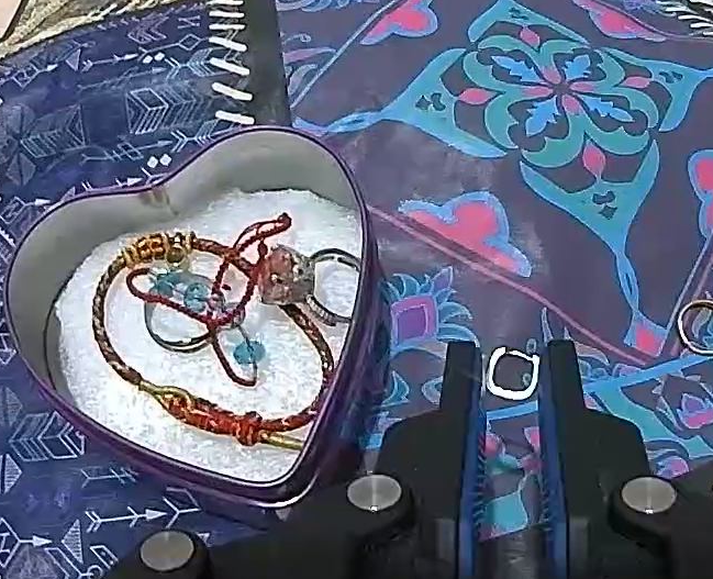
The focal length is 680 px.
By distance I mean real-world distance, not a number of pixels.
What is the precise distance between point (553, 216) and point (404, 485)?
138mm

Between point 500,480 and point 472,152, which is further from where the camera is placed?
point 472,152

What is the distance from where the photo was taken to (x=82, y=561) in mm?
153

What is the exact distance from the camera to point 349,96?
0.219 m

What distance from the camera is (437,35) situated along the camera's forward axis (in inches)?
9.06

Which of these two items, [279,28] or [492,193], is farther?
[279,28]

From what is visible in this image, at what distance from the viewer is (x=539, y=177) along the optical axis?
0.203 metres

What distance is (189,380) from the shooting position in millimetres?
161

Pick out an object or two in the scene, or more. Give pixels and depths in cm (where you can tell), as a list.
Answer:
- heart-shaped tin (188, 303): 17.1 cm
- small silver ring (511, 371)

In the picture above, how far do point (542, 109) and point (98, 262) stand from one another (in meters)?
0.147

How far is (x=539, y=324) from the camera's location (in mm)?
191

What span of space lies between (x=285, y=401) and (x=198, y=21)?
0.154 meters

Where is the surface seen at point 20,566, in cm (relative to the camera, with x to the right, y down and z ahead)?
(-9.2, 7.4, 15.2)

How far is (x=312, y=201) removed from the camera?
0.593 ft

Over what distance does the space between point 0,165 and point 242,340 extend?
12.5 centimetres

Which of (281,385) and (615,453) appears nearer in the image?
(615,453)

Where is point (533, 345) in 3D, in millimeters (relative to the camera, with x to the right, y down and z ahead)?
(50, 17, 189)

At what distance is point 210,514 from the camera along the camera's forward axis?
16.2cm
